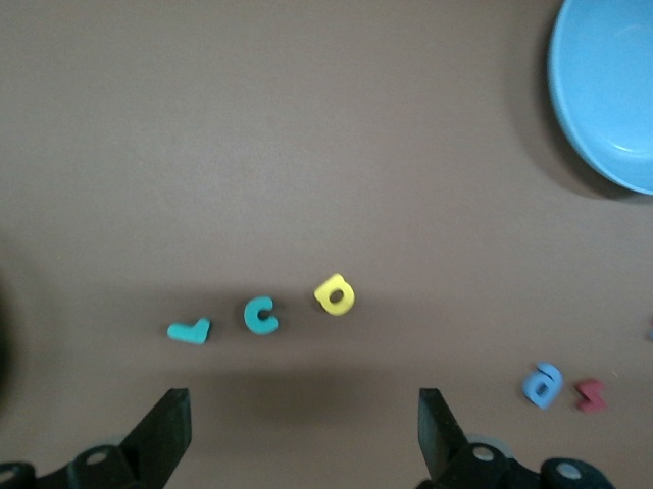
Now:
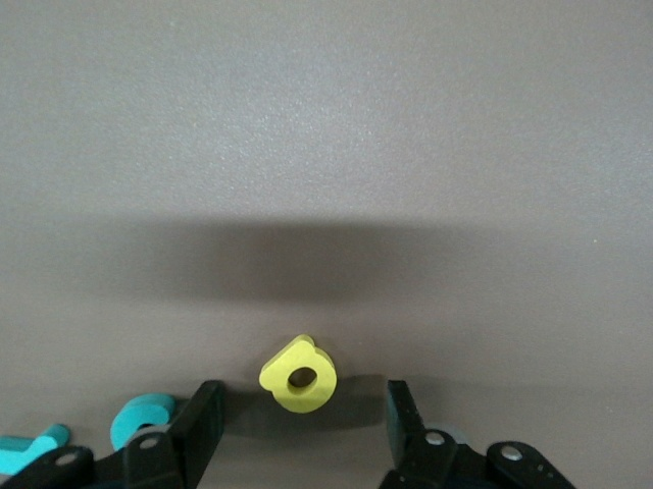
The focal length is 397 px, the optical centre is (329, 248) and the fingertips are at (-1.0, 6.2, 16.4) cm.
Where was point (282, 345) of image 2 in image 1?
[327, 278]
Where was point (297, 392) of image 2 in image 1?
[334, 303]
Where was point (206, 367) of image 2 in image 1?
[283, 288]
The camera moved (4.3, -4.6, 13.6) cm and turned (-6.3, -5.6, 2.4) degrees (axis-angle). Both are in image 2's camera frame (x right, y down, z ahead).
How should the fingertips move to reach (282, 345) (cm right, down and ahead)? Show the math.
In image 1: (327, 278)
Lens distortion: small
Corrected for the turn = (327, 278) rotated by (6.3, 5.6, -2.4) degrees = (366, 234)
Shift in y = 234 - 345 = -111 px
Pixels from centre = 234 - 248 = -14 px
Depth = (focal length × move down - pixels from centre × move ahead) / shift = (397 × (-4.6) - (-14) × 13.6) / (-111) = (-1826.2 - (-190.4)) / (-111) = -1635.8 / (-111) = 14.7 cm
Right of the camera = (x - centre x) × depth / focal length = (282 - 329) × 14.7 / 397 = -1.7 cm
Down from the camera = (y - centre y) × depth / focal length = (345 - 248) × 14.7 / 397 = 3.6 cm
Offset = (right, down, depth) - fingertips = (-1.7, 3.6, 14.7) - (-1.0, 6.2, 16.4) = (-0.7, -2.6, -1.7) cm
Between the fingers? no
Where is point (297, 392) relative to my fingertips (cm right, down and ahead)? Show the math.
In image 1: (334, 303)
Lens distortion: small
Corrected for the turn = (334, 303) rotated by (6.3, 5.6, -2.4) degrees = (374, 258)
Shift in y = 258 - 392 = -134 px
Pixels from centre = 258 - 248 = 10 px
Depth = (focal length × move down - pixels from centre × move ahead) / shift = (397 × (-4.6) - 10 × 13.6) / (-134) = (-1826.2 - 136) / (-134) = -1962.2 / (-134) = 14.6 cm
Right of the camera = (x - centre x) × depth / focal length = (297 - 329) × 14.6 / 397 = -1.2 cm
Down from the camera = (y - centre y) × depth / focal length = (392 - 248) × 14.6 / 397 = 5.3 cm
Offset = (right, down, depth) - fingertips = (-1.2, 5.3, 14.6) - (-1.0, 6.2, 16.4) = (-0.2, -0.9, -1.8) cm
Between the fingers? maybe
